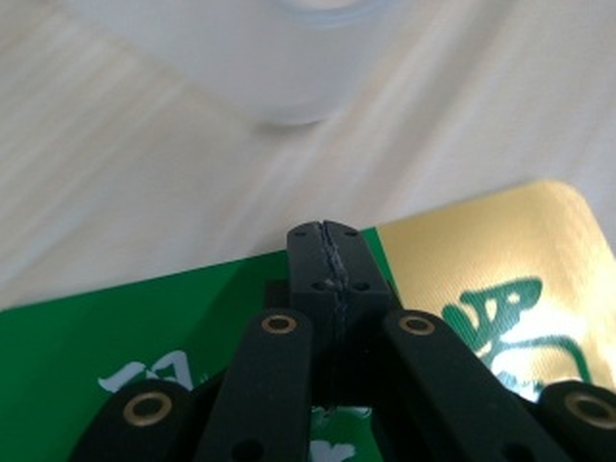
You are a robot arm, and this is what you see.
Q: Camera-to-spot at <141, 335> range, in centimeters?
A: 10.6 centimetres
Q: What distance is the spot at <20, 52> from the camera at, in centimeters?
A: 12.8 centimetres
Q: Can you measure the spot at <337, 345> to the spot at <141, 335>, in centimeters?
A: 5.7 centimetres
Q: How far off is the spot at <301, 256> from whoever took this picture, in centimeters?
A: 8.7 centimetres
